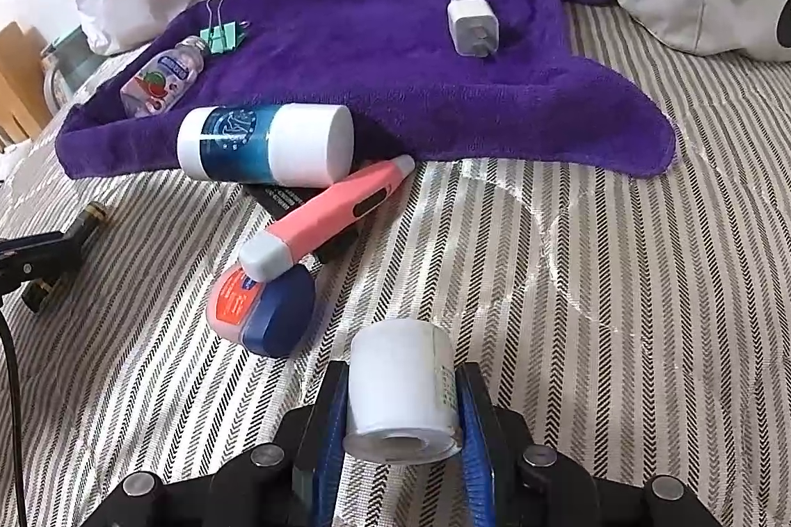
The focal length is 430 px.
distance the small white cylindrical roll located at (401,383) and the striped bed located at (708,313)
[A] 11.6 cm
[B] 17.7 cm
[A]
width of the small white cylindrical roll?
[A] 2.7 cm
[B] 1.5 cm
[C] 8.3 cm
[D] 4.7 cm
[A]
